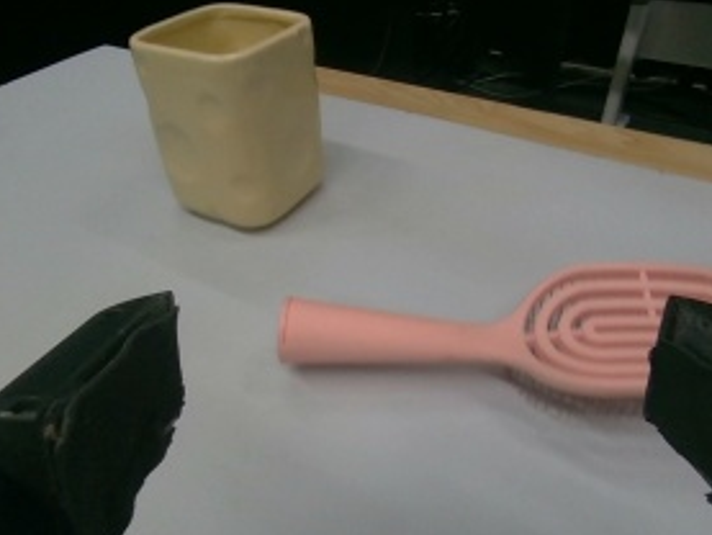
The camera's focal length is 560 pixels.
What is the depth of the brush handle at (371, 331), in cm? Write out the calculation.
True size ≈ 9.5 cm
Edge pixels: (281, 331), (497, 331)
Size in the image = 497 - 281 = 216 px
Distance from the camera = focal length * true size / size in the image = 560 * 9.5 / 216 = 24.6 cm
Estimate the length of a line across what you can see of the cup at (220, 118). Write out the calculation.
True size ≈ 9.9 cm
Edge pixels: (155, 135), (317, 95)
Size in the image = sqrt((317 - 155)^2 + (135 - 95)^2) = 167 px
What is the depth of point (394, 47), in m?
1.595
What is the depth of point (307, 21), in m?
0.314
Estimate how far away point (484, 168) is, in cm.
40.1
